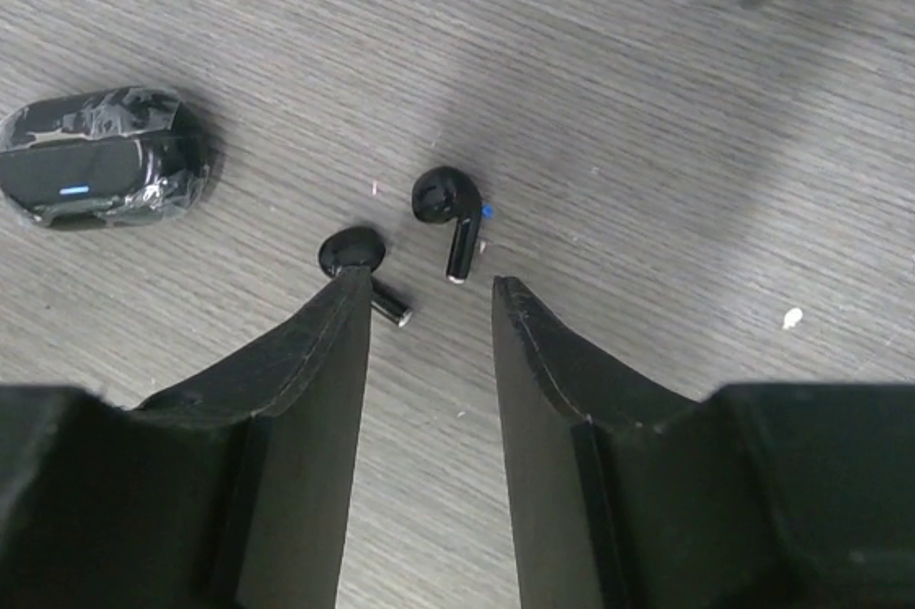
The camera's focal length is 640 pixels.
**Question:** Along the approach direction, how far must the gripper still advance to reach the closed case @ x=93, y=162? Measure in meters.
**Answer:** 0.038 m

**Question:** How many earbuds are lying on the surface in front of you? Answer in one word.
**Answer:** Two

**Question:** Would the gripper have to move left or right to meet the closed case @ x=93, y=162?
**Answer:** left

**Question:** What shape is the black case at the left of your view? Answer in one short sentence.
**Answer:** The case is oblong with rounded ends.

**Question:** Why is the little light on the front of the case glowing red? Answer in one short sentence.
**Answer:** The little light on the case is blue, not red.

